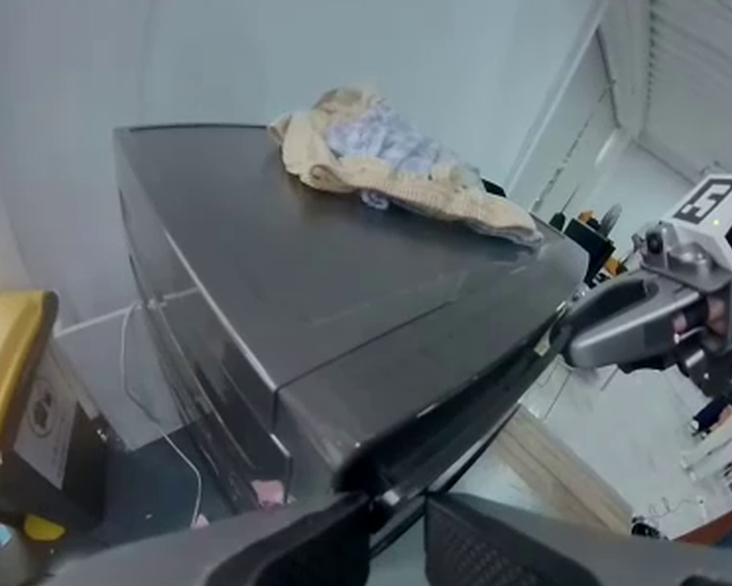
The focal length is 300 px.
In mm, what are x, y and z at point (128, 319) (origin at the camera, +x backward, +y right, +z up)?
(-540, -496, -36)

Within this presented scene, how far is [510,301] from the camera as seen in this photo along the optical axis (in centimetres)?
18.9

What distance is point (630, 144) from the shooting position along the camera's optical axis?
333.5 cm

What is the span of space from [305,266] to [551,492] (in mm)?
1710

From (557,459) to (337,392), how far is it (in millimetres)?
1847

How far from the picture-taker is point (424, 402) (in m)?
0.112

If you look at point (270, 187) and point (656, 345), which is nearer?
point (656, 345)

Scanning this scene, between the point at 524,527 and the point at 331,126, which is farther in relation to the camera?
the point at 331,126

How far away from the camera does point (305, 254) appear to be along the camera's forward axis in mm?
164

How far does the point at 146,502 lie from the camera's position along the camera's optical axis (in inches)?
23.55

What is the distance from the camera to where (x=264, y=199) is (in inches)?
8.27

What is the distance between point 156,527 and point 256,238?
0.903 metres

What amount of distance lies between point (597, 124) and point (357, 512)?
4.313 metres

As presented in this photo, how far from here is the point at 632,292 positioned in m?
0.191

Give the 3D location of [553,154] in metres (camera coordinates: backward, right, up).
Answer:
(-2.469, 1.731, 1.393)

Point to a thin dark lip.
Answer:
[471, 410]

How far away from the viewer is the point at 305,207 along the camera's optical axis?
217mm

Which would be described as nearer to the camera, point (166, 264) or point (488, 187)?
point (166, 264)
